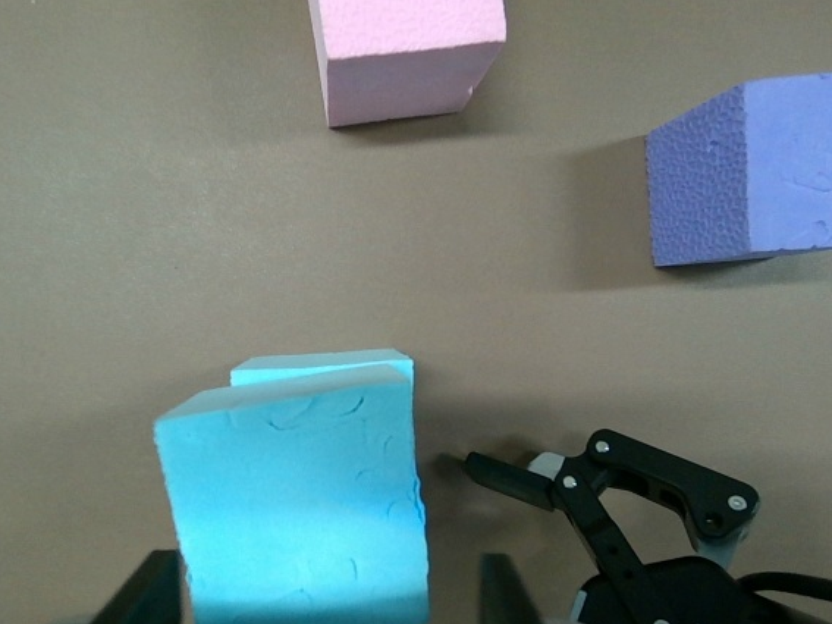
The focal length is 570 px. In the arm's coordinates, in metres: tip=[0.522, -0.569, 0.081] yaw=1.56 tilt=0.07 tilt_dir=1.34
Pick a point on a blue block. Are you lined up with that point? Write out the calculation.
Blue block: pixel (295, 499)
Where the gripper would land: (331, 570)
Gap right in the picture ~ -0.008 m
Gap up in the picture ~ 0.033 m
Picture right, in the arm's axes = (cos(yaw), sin(yaw)) = (cos(1.56), sin(1.56)) = (0.011, 1.000)
Picture up, in the arm's axes = (-sin(yaw), cos(yaw)) = (-1.000, 0.011)
Move = gap right * picture right + gap up * picture up = -0.008 * (0.011, 1.000) + 0.033 * (-1.000, 0.011) = (-0.033, -0.008) m
New position = tip + move = (0.522, -0.569) + (-0.033, -0.008) = (0.489, -0.577) m
Length of the move = sqrt((-0.033)**2 + (-0.008)**2) = 0.034 m
Lined up (within 0.02 m)? 0.034 >= 0.02, so no
